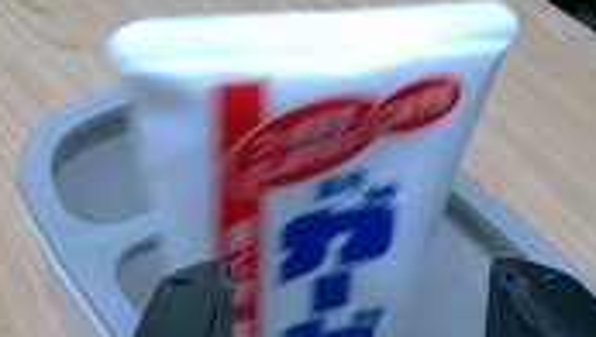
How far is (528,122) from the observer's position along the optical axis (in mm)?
357

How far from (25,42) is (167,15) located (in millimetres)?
70

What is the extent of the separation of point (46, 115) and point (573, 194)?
22.9cm

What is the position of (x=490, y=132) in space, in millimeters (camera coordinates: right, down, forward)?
(89, -16, 349)

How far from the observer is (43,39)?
364 millimetres

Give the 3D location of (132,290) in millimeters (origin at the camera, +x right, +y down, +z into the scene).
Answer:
(-29, 22, 131)

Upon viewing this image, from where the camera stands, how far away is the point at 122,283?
0.128 metres

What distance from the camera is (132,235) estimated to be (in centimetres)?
13.4

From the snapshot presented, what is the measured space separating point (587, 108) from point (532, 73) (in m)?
0.033

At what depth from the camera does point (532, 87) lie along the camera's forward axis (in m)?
0.377

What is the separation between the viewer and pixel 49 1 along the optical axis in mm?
387

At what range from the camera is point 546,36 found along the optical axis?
0.414 m

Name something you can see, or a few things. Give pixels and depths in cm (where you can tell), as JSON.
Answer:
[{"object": "grey plastic holder", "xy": [87, 177], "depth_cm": 15.6}, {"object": "white toothpaste tube", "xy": [329, 249]}]

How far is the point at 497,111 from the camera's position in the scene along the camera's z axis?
0.361m
